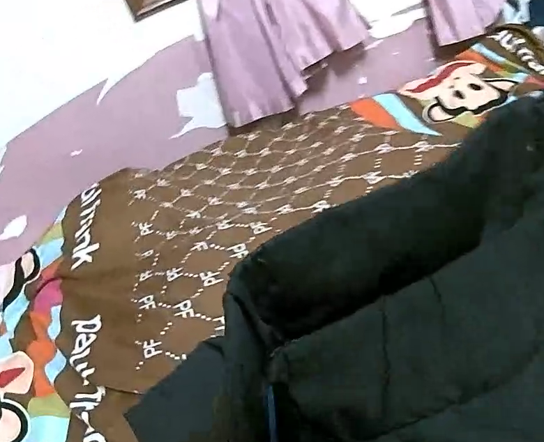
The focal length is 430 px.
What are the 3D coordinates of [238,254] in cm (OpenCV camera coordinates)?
(-5.0, 4.9, 62.8)

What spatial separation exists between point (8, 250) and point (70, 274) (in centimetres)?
58.5

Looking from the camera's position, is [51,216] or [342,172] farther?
[51,216]

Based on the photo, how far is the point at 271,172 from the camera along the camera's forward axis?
94.9 centimetres

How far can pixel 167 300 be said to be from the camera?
1.896 ft

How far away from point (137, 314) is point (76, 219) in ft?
1.553

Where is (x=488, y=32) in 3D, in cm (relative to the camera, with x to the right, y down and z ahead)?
(72.7, -66.0, 121.3)

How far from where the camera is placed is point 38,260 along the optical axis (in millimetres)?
917

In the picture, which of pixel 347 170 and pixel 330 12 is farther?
pixel 330 12

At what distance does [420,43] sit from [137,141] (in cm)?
96.5

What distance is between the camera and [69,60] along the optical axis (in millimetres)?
1057

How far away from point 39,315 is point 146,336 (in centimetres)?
37.7

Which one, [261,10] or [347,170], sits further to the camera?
[261,10]

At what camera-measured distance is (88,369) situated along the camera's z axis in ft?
1.801

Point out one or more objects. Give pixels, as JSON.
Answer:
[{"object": "dark padded jacket", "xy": [487, 304]}, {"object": "bed", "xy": [244, 207]}]

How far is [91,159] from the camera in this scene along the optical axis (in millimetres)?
1186

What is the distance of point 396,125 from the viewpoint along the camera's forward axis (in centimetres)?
98.4

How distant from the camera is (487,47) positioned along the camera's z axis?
3.836 feet
